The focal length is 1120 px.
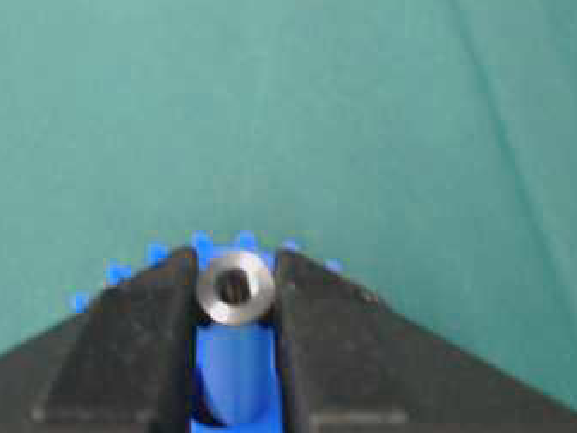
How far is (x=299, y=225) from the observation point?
0.875 ft

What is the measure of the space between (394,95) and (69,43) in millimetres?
85

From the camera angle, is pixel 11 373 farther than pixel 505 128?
No

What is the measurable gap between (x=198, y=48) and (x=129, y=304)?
0.166 m

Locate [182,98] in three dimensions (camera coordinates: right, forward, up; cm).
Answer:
(-2.7, 28.3, 3.0)

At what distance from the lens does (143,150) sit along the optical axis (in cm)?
27.6

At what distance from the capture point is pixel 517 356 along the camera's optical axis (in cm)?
25.3

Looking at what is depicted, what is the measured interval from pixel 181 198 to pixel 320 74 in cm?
4.9

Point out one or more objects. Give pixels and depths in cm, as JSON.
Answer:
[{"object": "little silver pin end-on", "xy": [237, 284], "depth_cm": 16.1}]

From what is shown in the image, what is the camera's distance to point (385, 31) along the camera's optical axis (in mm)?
292

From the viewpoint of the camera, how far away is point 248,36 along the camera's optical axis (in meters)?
0.291

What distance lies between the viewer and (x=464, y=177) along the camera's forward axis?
27.3 cm

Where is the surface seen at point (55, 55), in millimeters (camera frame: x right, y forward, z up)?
(-60, 289, 42)

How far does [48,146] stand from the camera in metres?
0.276

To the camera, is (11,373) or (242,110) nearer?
(11,373)

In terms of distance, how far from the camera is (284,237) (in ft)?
0.870

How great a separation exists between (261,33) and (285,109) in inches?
0.94
